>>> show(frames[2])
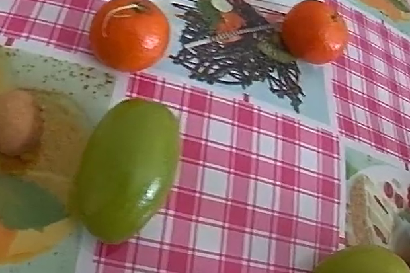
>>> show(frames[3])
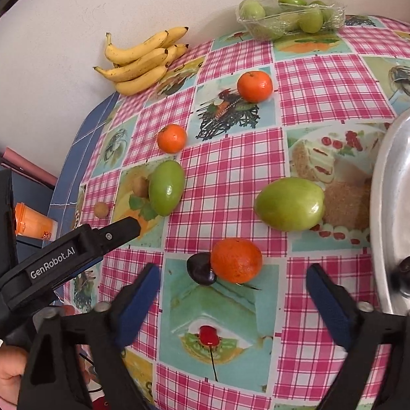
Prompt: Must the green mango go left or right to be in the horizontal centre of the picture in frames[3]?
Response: left

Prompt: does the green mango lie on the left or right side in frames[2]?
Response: left

